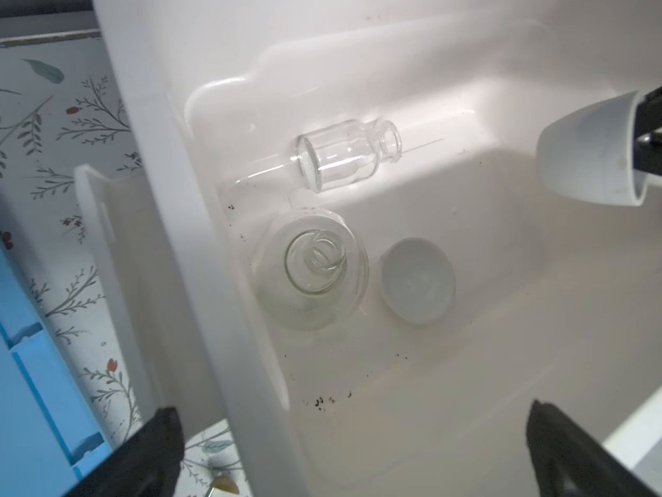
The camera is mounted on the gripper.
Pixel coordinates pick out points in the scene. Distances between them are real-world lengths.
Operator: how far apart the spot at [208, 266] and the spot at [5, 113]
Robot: 275 mm
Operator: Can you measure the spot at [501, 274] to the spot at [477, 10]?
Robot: 208 mm
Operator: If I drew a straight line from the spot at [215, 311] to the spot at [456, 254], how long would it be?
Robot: 258 mm
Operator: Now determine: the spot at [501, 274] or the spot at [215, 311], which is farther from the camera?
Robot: the spot at [501, 274]
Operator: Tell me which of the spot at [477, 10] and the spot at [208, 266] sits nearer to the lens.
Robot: the spot at [208, 266]
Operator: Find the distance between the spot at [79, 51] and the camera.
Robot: 291 mm
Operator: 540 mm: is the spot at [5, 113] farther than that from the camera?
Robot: nope
